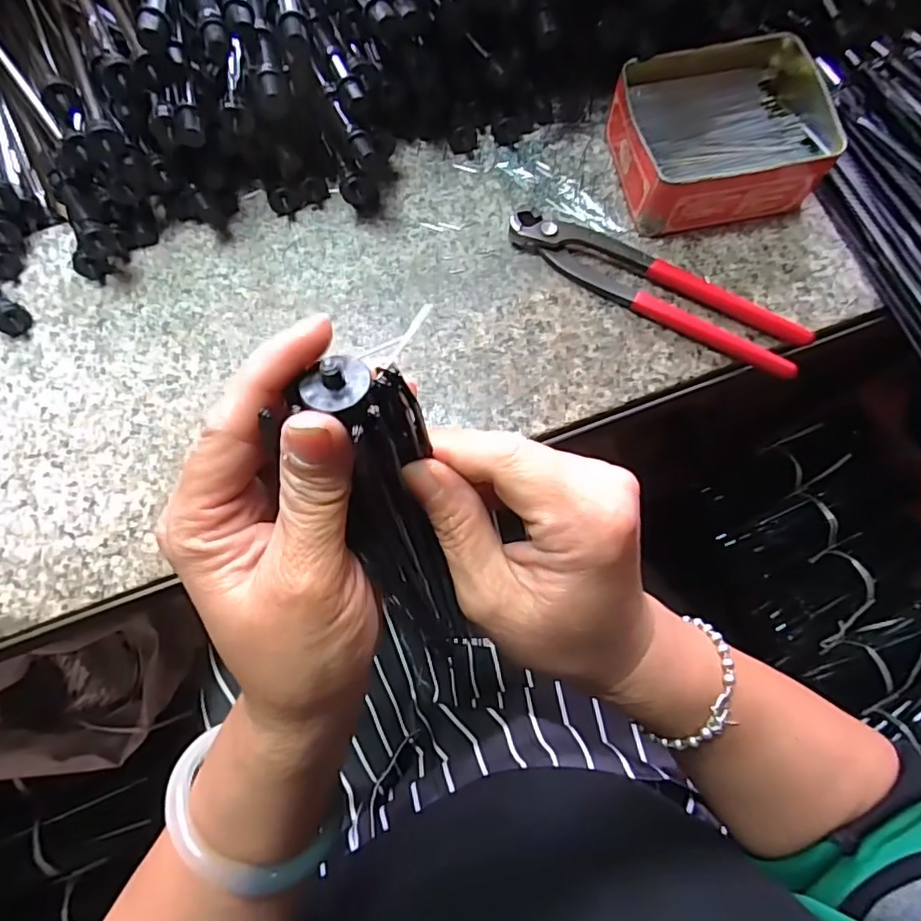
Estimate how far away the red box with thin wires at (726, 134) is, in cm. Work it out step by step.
Edges: (610, 152), (836, 111)
True size across the view ≈ 14.7 cm
Apparent size = √((836 - 610)² + (152 - 111)²) = 230 px
Focal length ≈ 570 px
Distance from the camera = focal length × true size / apparent size = 570 × 14.7 / 230 = 36.4 cm
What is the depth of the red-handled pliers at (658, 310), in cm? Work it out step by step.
Edges: (509, 232), (797, 367)
True size across the view ≈ 20.1 cm
Apparent size = √((797 - 509)² + (367 - 232)²) = 318 px
Distance from the camera = focal length × true size / apparent size = 570 × 20.1 / 318 = 36.0 cm
